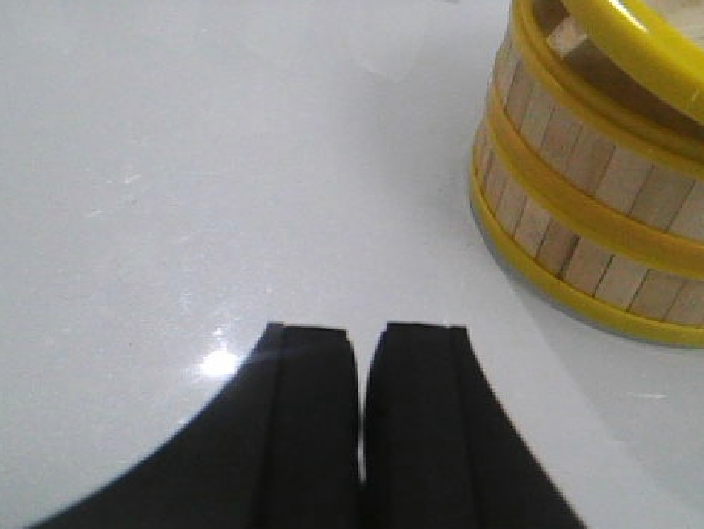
i need the depth for point (x=76, y=29)
(Unit: mm) A rough figure will do. Answer: 538mm
i need the depth for point (x=148, y=228)
(Unit: mm) A rough figure will do. Answer: 425mm
i need the depth for point (x=272, y=114)
(Unit: mm) A rough figure will do. Answer: 496mm
i need the depth for point (x=308, y=189)
(Unit: mm) A rough figure will do. Answer: 454mm
